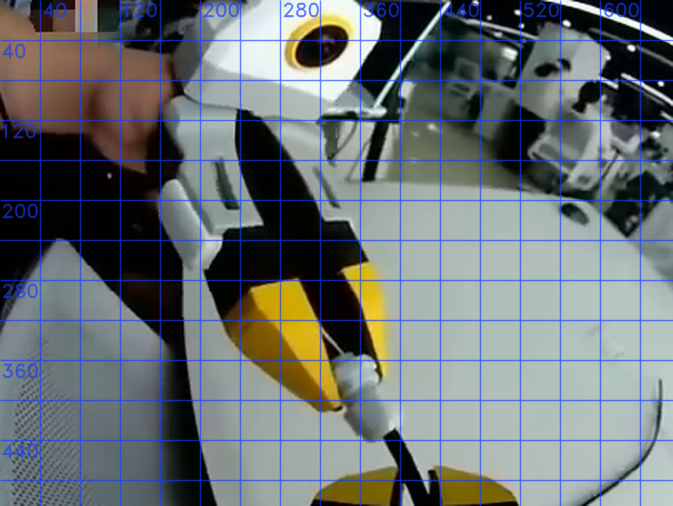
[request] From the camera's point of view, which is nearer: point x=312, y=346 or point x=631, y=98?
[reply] point x=312, y=346
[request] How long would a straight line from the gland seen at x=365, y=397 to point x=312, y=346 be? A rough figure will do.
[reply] about 25 mm
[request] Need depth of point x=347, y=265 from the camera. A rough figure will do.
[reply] about 134 mm
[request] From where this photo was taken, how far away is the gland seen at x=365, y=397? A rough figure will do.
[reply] about 107 mm
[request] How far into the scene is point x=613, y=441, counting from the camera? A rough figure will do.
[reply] about 277 mm
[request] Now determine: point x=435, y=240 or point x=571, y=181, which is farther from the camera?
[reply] point x=571, y=181
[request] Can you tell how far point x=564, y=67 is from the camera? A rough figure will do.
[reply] about 2534 mm
